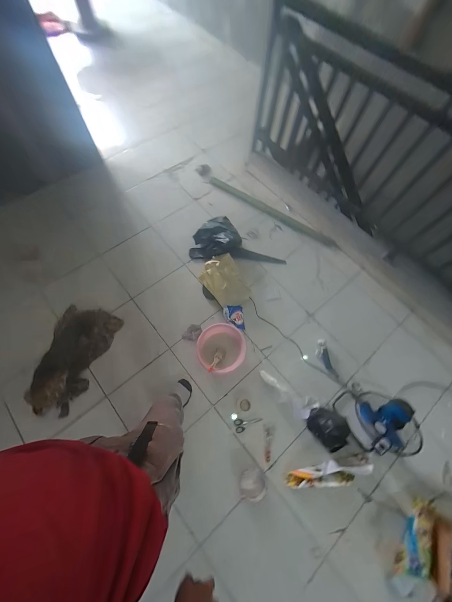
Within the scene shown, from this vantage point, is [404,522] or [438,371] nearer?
[404,522]

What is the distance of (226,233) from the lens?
150.7 cm

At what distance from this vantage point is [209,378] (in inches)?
49.14

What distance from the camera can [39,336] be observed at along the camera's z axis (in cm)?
126.5

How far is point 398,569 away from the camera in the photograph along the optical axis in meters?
1.006

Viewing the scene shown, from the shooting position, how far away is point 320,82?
3.561ft

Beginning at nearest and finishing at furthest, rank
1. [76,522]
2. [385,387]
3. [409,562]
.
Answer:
[76,522]
[409,562]
[385,387]

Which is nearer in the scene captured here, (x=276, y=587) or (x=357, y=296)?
(x=276, y=587)

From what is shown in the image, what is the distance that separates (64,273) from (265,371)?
4.513 feet

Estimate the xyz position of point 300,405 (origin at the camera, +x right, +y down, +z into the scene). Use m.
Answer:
(0.414, 0.580, 1.258)

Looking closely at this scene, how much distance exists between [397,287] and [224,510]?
1559 mm

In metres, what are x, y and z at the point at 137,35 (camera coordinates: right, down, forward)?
(-0.583, -1.752, 1.495)

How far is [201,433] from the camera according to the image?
47.29 inches

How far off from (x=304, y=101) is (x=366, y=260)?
38.89 inches

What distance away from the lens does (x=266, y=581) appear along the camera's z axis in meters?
1.030

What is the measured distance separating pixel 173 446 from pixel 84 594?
0.256 m

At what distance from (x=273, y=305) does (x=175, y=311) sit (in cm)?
63.9

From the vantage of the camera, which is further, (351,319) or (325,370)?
(351,319)

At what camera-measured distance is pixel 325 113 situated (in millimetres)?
1250

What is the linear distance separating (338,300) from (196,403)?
1.112m

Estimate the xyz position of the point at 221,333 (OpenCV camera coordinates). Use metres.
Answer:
(-0.025, 0.193, 1.337)

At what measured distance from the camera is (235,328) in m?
1.354

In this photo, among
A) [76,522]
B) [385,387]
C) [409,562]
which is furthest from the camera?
[385,387]
